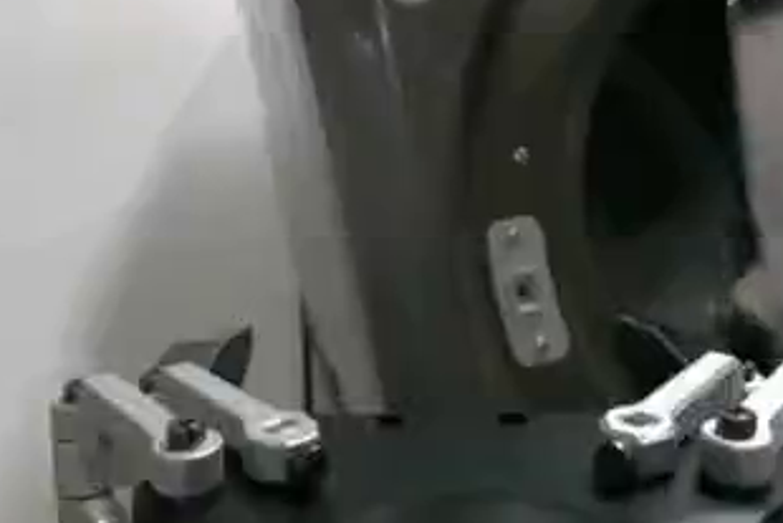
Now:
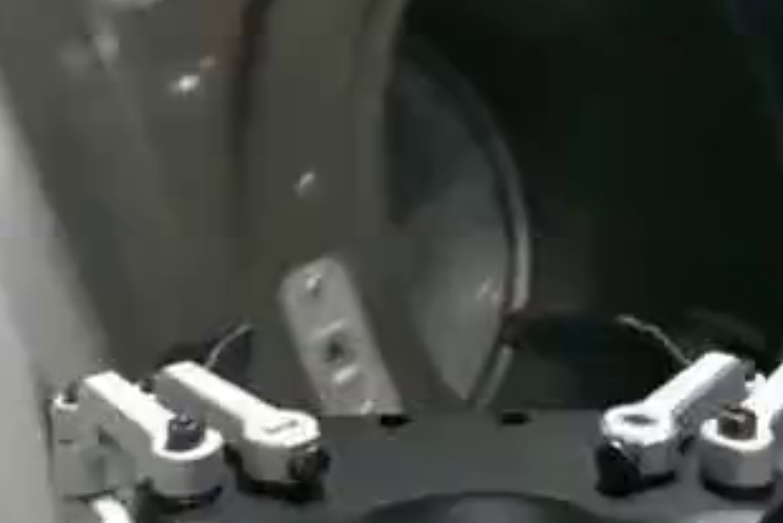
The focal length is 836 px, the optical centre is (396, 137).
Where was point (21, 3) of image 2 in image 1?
out of view
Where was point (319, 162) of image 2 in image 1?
[532, 138]
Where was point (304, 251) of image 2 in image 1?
[510, 208]
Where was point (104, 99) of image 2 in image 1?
[378, 72]
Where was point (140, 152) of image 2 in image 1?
[397, 114]
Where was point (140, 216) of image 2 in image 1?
[392, 160]
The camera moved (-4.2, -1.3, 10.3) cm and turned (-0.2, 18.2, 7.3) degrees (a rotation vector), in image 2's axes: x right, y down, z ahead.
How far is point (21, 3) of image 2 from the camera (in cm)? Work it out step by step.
In image 1: out of view, so can't triangulate
Depth by eye ≈ 36.1 cm
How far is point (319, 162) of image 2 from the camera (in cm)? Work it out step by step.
In image 1: (532, 138)
Lens distortion: small
Without the rotation = (532, 138) rotated by (0.2, -18.2, -7.3) degrees = (264, 135)
Disparity in x = 264 − 319 = -55 px
Pixels from centre = 264 − 396 = -132 px
Depth = (focal length × move right − pixels from centre × move ahead) ÷ disparity = (836 × (-4.2) − (-132) × 10.3) ÷ (-55) = (-3511.2 − (-1359.6)) ÷ (-55) = -2151.6 ÷ (-55) = 39.1 cm
